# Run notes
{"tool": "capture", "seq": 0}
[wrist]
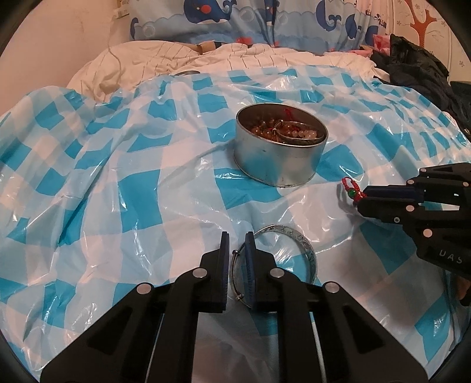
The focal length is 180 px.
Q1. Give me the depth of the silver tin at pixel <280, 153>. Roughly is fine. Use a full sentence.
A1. From the lens, the silver tin at pixel <280, 153> is about 148 mm away.

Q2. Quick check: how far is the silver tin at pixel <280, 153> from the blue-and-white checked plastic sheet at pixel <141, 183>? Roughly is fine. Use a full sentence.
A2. A string stretched from the silver tin at pixel <280, 153> to the blue-and-white checked plastic sheet at pixel <141, 183> would measure 130 mm.

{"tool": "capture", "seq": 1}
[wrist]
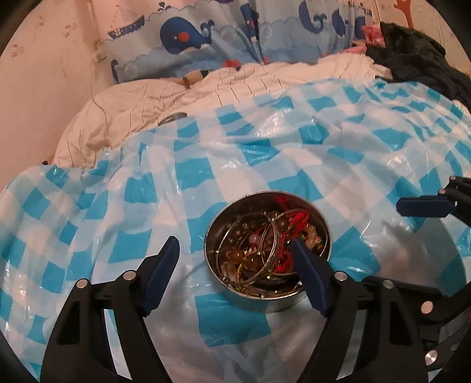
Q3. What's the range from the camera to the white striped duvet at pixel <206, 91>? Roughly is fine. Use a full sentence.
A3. The distance from the camera to the white striped duvet at pixel <206, 91> is 608 mm.

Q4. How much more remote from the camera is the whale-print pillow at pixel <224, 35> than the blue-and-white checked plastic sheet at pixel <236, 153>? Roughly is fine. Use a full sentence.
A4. The distance from the camera to the whale-print pillow at pixel <224, 35> exceeds that to the blue-and-white checked plastic sheet at pixel <236, 153> by 347 mm.

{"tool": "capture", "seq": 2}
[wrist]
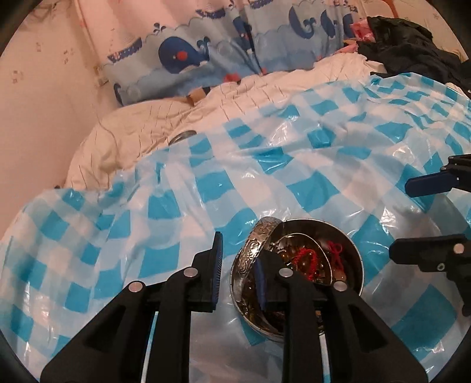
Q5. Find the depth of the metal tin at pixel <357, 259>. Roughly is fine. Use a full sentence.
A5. The metal tin at pixel <357, 259> sits 102 mm from the camera.

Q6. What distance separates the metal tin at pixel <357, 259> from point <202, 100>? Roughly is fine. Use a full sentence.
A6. The estimated distance from point <202, 100> to the metal tin at pixel <357, 259> is 824 mm.

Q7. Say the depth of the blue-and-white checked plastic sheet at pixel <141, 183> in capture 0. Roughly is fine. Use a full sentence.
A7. The scene depth at the blue-and-white checked plastic sheet at pixel <141, 183> in capture 0 is 157 mm.

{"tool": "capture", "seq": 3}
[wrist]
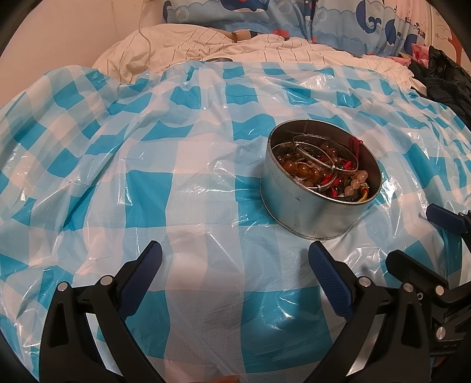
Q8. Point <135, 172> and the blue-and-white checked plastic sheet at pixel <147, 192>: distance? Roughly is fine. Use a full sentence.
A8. The straight-line distance between point <135, 172> and the blue-and-white checked plastic sheet at pixel <147, 192> is 28 mm.

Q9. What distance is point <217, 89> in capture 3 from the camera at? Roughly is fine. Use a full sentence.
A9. The scene depth at point <217, 89> in capture 3 is 274 mm.

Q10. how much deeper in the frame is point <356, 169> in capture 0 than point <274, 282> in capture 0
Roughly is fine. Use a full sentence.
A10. Compared with point <274, 282> in capture 0, point <356, 169> in capture 0 is farther from the lens by 100 mm.

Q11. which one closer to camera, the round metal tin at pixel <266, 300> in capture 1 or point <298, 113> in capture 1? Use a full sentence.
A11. Of the round metal tin at pixel <266, 300> in capture 1 and point <298, 113> in capture 1, the lower depth value goes to the round metal tin at pixel <266, 300> in capture 1.

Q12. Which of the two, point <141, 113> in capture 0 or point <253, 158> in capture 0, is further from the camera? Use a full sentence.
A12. Of point <141, 113> in capture 0 and point <253, 158> in capture 0, the more remote from the camera is point <141, 113> in capture 0.

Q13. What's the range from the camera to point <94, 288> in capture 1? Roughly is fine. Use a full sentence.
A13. The distance from the camera to point <94, 288> in capture 1 is 60 mm.

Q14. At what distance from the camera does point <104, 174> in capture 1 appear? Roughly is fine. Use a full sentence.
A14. The camera sees point <104, 174> in capture 1 at a depth of 382 mm.

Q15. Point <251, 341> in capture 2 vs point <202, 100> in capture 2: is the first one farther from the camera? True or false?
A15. False

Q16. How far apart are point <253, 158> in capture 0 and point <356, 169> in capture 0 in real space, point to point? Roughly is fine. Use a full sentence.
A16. Going straight from point <253, 158> in capture 0 to point <356, 169> in capture 0 covers 122 mm.

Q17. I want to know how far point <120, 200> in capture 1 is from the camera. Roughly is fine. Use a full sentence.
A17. Relative to the camera, point <120, 200> in capture 1 sits at a depth of 231 mm.

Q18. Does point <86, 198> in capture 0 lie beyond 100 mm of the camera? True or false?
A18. True

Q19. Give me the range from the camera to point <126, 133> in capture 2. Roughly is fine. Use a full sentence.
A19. The depth of point <126, 133> in capture 2 is 653 mm.

